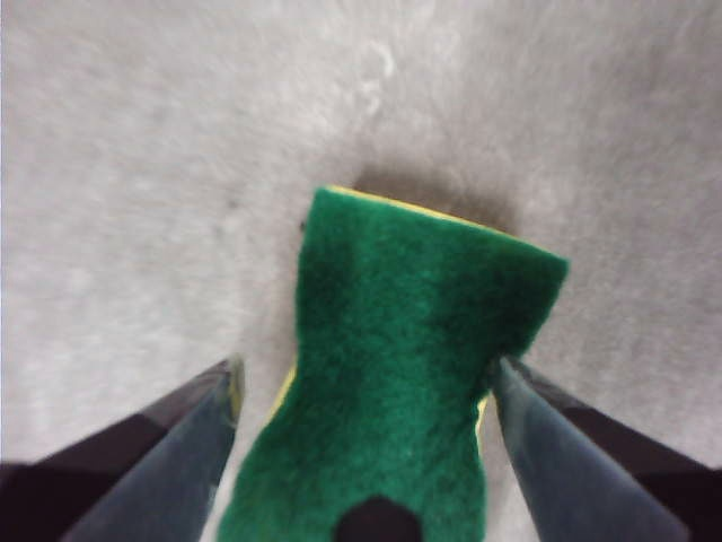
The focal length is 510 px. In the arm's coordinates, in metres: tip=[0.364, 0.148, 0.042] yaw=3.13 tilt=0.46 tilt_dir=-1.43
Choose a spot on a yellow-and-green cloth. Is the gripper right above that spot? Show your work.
Yellow-and-green cloth: pixel (406, 361)
Going straight down, the gripper lands at: (369, 367)
Gap right in the picture ≈ 0.010 m
Gap up in the picture ≈ 0.003 m
Picture right, in the arm's axes = (cos(yaw), sin(yaw)) = (cos(3.13), sin(3.13)) = (-1.000, 0.012)
Picture up, in the arm's axes = (-sin(yaw), cos(yaw)) = (-0.012, -1.000)
Move = gap right × picture right + gap up × picture up = 0.010 × (-1.000, 0.012) + 0.003 × (-0.012, -1.000) = (-0.010, -0.003) m
Goal = tip + move = (0.364, 0.148) + (-0.010, -0.003) = (0.354, 0.145) m
Length of the move = √((-0.010)² + (-0.003)²) = 0.010 m
Lined up (within 0.02 m)? 0.010 < 0.02, so yes
